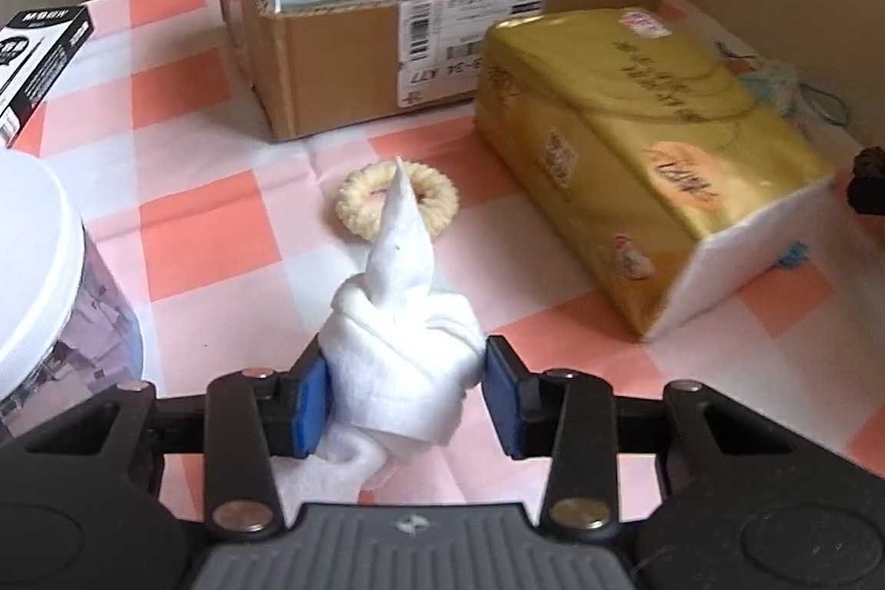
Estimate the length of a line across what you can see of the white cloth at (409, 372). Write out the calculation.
Real size ~ 3.7 cm
Edges: (320, 330), (463, 398)
Size in the image = sqrt((463 - 320)**2 + (398 - 330)**2) = 158 px
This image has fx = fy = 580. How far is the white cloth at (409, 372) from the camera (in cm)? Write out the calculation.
Distance from the camera = focal length * real size / size in the image = 580 * 3.7 / 158 = 13.6 cm
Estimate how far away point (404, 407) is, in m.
0.123
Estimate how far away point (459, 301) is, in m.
0.143
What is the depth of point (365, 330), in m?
0.127
